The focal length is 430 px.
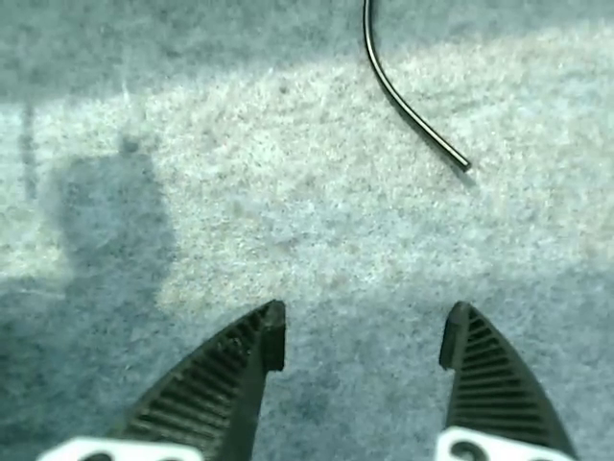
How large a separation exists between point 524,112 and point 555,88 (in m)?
0.015

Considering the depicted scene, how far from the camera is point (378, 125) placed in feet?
0.494

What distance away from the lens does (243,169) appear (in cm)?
14.9

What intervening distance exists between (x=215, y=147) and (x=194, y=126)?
1.1 centimetres

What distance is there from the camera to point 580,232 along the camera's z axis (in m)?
0.142

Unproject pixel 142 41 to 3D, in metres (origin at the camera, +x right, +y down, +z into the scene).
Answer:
(-0.065, -0.069, 0.159)

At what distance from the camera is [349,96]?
0.153 meters

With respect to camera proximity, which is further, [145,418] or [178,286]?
[178,286]

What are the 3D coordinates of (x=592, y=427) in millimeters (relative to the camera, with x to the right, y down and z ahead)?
(83, 60, 131)

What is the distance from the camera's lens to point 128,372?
0.138 metres

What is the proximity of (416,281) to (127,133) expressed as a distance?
0.112 m

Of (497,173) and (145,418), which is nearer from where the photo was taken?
(145,418)

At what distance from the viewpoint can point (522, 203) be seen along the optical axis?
14.4 cm

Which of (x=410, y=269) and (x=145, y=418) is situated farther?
(x=410, y=269)

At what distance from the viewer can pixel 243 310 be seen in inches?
5.52

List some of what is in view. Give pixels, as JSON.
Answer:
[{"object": "thin black cable", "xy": [407, 108]}]

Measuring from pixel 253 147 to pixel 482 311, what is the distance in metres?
0.093

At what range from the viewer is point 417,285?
140 millimetres
